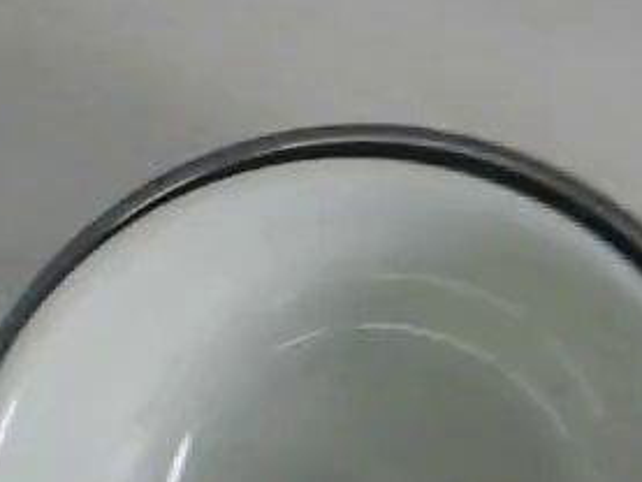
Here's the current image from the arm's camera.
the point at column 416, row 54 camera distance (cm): 27.2
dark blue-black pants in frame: no
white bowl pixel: column 253, row 480
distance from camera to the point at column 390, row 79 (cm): 27.2
